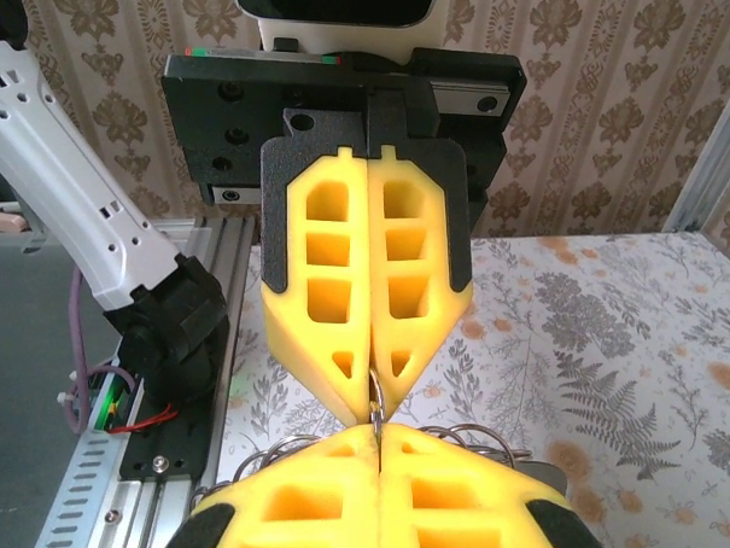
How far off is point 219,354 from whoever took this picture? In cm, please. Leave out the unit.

50.3

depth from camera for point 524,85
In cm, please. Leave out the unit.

14.5

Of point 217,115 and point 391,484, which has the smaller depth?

point 391,484

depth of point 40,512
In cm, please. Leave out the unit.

39.2

